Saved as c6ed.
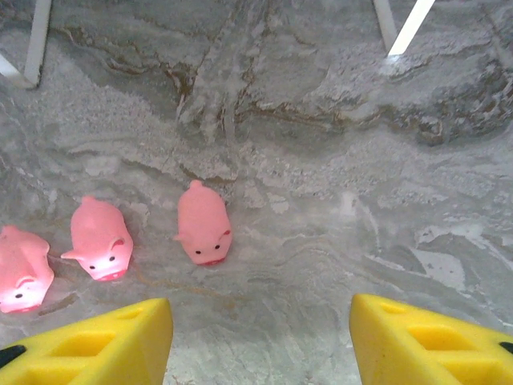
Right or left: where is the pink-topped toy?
Left.
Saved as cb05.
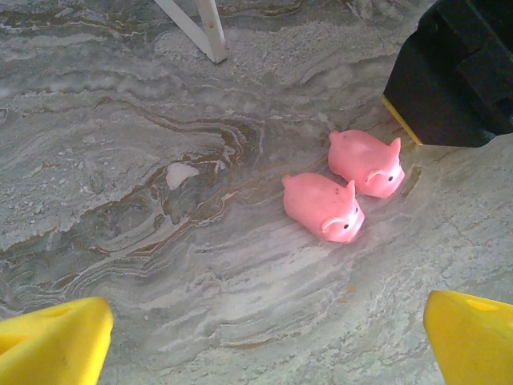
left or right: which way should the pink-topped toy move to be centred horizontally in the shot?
Left.
